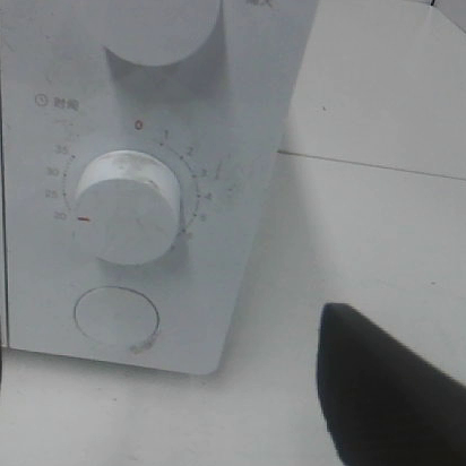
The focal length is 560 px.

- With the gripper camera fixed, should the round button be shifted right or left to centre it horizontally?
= right
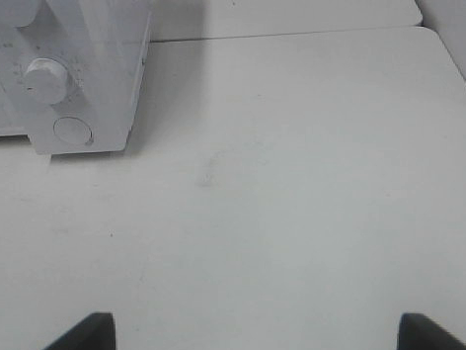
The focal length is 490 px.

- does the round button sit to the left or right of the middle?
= left
